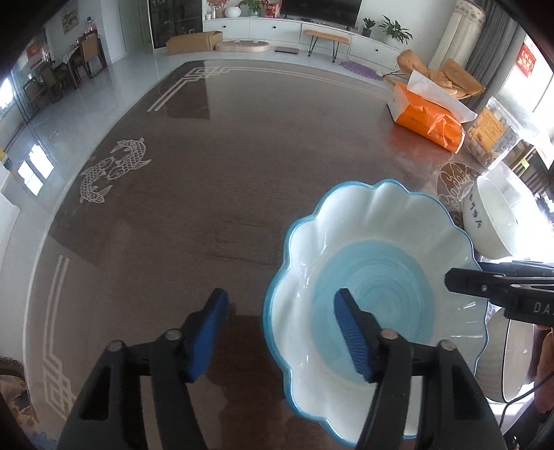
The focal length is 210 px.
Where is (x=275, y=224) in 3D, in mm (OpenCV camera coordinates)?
(-4, -11, 173)

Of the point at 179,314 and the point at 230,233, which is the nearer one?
the point at 179,314

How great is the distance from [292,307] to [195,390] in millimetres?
95

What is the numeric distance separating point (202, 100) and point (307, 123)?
6.18 inches

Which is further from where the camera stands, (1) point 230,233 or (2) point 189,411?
(1) point 230,233

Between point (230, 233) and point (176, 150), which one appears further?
point (176, 150)

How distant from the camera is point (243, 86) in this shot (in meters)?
0.271

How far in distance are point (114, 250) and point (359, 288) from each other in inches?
8.12

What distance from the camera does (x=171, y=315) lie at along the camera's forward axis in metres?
0.133

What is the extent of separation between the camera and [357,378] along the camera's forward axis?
0.386ft

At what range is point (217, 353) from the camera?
0.416ft

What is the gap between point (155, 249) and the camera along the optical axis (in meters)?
0.152

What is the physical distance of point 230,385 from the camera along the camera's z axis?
118 mm

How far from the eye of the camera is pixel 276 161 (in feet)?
0.665

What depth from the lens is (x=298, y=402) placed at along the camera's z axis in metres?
0.076

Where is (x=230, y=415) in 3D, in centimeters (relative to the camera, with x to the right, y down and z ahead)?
(-3.5, 12.4, 10.7)

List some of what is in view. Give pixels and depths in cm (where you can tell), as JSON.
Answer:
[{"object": "dark table", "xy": [208, 173], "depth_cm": 18.8}, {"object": "clear snack jar", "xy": [492, 138]}, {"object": "orange tissue pack", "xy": [426, 118], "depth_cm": 24.3}, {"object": "plain white bowl", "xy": [495, 222]}]

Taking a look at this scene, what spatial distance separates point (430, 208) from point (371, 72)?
2.385 metres
